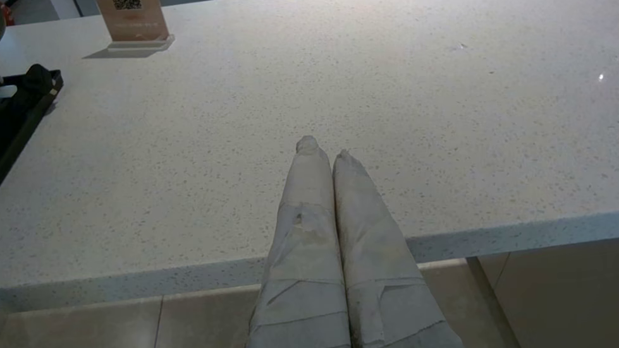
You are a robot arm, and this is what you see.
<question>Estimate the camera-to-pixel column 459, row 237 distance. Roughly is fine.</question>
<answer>31 centimetres</answer>
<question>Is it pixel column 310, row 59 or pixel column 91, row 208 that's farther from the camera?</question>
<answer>Pixel column 310, row 59</answer>
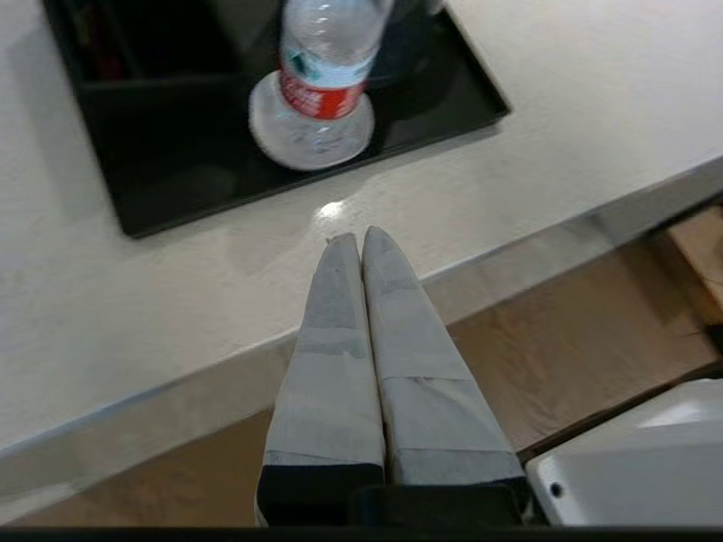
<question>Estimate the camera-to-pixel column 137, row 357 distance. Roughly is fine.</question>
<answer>33 centimetres</answer>
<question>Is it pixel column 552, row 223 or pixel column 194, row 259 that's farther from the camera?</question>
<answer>Pixel column 552, row 223</answer>
